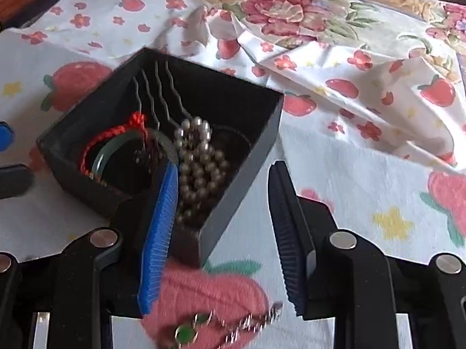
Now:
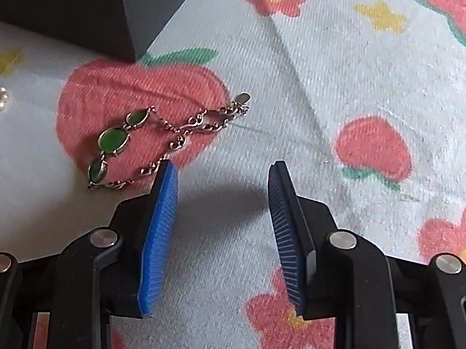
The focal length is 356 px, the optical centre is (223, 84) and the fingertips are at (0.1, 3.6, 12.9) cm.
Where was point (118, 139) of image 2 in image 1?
[190, 335]
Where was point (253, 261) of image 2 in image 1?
out of view
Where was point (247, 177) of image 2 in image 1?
out of view
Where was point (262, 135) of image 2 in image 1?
[289, 334]
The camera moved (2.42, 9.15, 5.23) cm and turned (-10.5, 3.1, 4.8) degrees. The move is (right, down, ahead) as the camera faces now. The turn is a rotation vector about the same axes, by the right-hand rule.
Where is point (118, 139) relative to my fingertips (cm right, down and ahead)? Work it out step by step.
Match in image 1: (190, 335)
Lens distortion: too large to triangulate
Depth ≈ 14.0 cm
Right of the camera ≈ -4.3 cm
Down from the camera ≈ 2.3 cm
Offset = (right, down, depth) − fingertips = (-4.3, 2.3, 14.0) − (0.1, 3.6, 12.9) = (-4.4, -1.3, 1.1) cm
Between the fingers? maybe
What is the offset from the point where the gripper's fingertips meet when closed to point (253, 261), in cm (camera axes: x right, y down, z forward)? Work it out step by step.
Match in image 1: out of view, so can't triangulate
Depth ≈ 11.2 cm
Right of the camera ≈ 1.1 cm
Down from the camera ≈ 6.2 cm
Offset = (right, down, depth) − fingertips = (1.1, 6.2, 11.2) − (0.1, 3.6, 12.9) = (1.0, 2.6, -1.7) cm
Between the fingers? no
